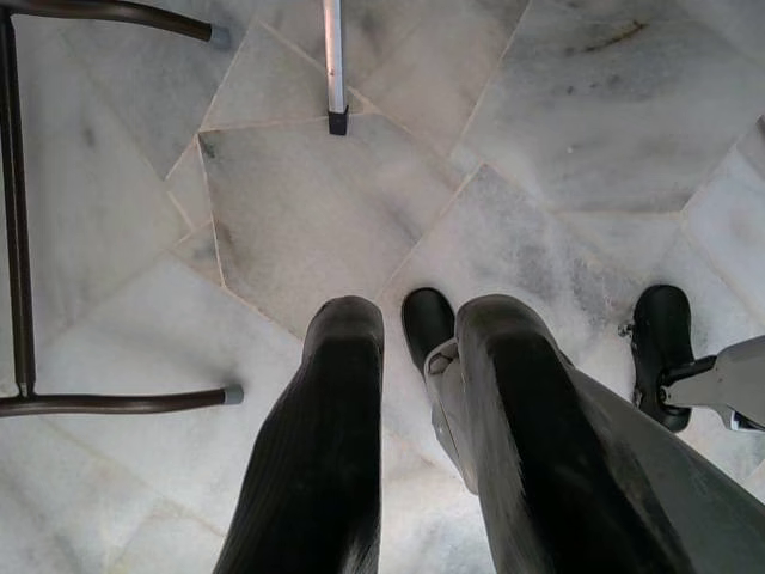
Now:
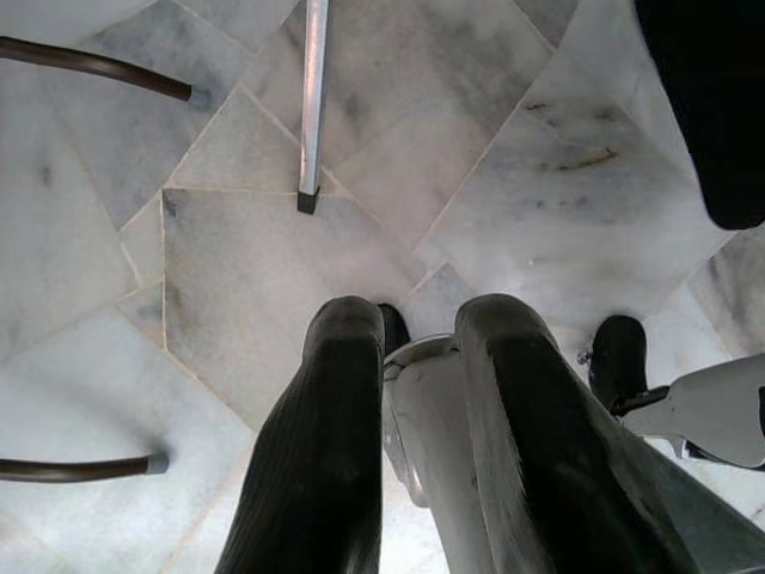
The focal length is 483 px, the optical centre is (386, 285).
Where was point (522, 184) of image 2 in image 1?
[550, 73]
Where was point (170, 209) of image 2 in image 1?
[208, 152]
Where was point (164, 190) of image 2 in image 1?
[200, 134]
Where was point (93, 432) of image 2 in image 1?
[170, 373]
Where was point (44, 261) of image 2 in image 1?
[101, 218]
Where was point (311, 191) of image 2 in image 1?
[341, 111]
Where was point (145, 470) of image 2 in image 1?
[223, 401]
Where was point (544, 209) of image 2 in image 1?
[575, 95]
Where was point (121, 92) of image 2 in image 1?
[145, 45]
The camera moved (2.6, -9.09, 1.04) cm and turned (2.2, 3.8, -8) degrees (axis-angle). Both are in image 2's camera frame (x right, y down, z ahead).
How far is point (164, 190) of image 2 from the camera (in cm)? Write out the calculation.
Same point in image 1: (200, 134)
Lens distortion: small
Corrected for the turn = (200, 134) rotated by (-2.2, -3.8, 8) degrees = (187, 123)
Shift in y = 123 - 190 = -67 px
Pixels from centre = 123 - 285 = -162 px
Depth = (focal length · move down - pixels from centre · move ahead) / shift = (483 · (-9.09) - (-162) · 1.04) / (-67) = (-4390.47 - (-168.48)) / (-67) = -4221.99 / (-67) = 63.0 cm
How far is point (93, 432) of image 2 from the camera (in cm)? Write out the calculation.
Same point in image 1: (170, 373)
Lens distortion: small
Corrected for the turn = (170, 373) rotated by (-2.2, -3.8, 8) degrees = (117, 361)
Shift in y = 361 - 432 = -71 px
Pixels from centre = 361 - 285 = 76 px
Depth = (focal length · move down - pixels from centre · move ahead) / shift = (483 · (-9.09) - 76 · 1.04) / (-71) = (-4390.47 - 79.04) / (-71) = -4469.51 / (-71) = 63.0 cm
